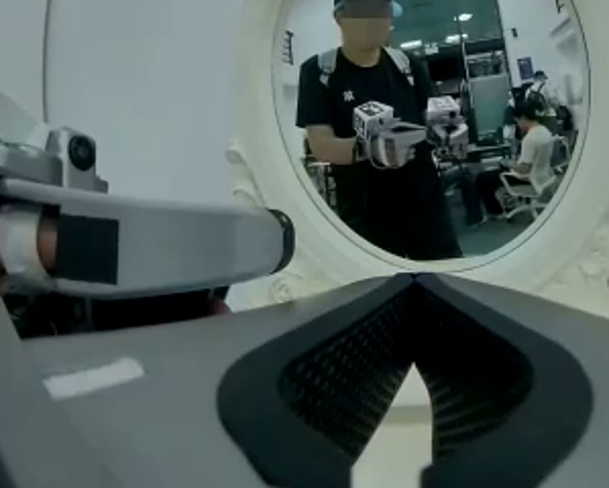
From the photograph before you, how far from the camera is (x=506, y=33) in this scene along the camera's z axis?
0.904 ft

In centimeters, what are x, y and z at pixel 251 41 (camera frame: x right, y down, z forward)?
(-9.7, -28.1, 40.2)

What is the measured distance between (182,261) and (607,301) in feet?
1.66

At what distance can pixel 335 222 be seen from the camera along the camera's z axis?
1.561ft

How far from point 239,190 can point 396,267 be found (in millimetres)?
260

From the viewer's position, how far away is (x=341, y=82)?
0.40 metres

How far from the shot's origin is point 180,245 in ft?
0.35

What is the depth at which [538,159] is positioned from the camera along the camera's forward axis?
32.4 cm

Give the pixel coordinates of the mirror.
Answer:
(426, 82)

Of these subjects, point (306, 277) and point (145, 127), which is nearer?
point (306, 277)

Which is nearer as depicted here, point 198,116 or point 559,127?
point 559,127

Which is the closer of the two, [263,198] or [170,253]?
[170,253]

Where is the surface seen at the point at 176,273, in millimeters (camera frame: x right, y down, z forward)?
(-41, 11, 109)

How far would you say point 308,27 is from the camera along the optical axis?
0.39m

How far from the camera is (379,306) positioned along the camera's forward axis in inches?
3.82

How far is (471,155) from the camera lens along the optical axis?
370mm

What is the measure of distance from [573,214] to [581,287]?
0.384ft

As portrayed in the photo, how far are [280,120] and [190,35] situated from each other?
0.733 feet
